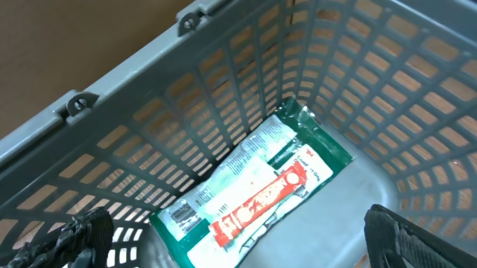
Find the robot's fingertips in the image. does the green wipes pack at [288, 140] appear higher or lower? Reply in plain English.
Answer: In the image, the green wipes pack at [288, 140] appears higher than the robot's fingertips.
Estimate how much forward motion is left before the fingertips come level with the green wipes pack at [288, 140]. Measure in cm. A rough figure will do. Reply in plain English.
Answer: Projected onto the approach axis, the distance from the fingertips to the green wipes pack at [288, 140] comes to 26 cm.
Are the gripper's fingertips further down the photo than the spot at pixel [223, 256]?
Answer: No.
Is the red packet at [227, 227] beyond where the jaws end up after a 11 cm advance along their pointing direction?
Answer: Yes
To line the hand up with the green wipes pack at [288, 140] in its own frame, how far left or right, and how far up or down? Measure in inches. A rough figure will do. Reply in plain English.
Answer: In the gripper's frame, pointing the fingers straight at the green wipes pack at [288, 140] calls for a shift of 3 in to the right and 4 in down.
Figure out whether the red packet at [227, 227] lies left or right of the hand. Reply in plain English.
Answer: In this image, the red packet at [227, 227] sits on the gripper's left.
